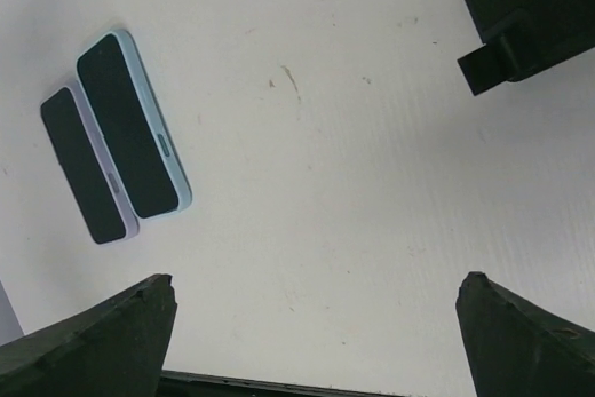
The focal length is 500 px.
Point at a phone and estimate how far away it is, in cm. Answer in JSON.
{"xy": [111, 74], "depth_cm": 39.8}
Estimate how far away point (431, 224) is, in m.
0.295
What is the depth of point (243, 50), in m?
0.334
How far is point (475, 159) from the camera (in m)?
0.268
